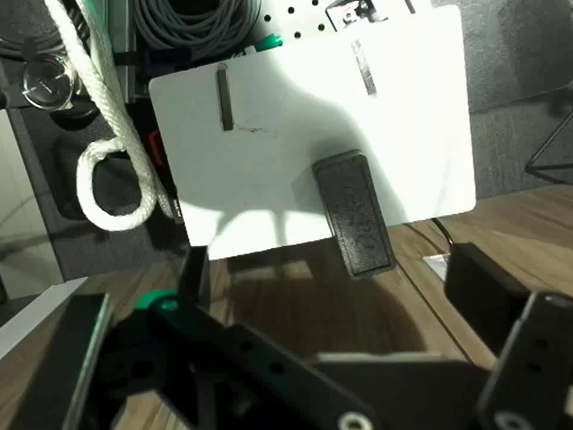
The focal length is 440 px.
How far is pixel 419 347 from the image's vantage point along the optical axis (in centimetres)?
71.2

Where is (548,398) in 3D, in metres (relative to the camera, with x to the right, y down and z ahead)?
(0.044, 0.031, 0.079)

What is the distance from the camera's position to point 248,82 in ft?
1.405

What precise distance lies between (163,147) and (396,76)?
23.9 centimetres

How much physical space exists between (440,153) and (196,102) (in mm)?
247

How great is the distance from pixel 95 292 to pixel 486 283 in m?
1.319

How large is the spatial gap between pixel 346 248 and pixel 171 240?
1.052 meters

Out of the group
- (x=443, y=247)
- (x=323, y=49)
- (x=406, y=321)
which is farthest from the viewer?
(x=443, y=247)

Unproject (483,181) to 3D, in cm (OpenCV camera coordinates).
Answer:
(57.4, -9.7, 133.3)

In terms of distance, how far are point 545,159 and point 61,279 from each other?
1.550 metres

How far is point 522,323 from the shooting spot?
10.4 centimetres

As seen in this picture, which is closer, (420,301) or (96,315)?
(96,315)

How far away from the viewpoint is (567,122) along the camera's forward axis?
129.7 centimetres

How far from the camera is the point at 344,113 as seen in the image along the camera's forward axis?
43.5 cm

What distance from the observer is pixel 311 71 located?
42.5 centimetres

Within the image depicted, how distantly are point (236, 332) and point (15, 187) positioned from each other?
151.9 centimetres

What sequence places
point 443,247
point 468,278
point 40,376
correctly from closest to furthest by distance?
point 40,376, point 468,278, point 443,247

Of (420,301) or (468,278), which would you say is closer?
(468,278)

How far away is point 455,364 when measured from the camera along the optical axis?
9.8cm

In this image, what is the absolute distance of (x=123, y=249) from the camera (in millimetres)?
1416

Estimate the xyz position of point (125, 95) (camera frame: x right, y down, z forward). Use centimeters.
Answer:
(-16.5, -12.2, 43.5)

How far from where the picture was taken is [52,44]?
0.445 m

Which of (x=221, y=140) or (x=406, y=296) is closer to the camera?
(x=221, y=140)
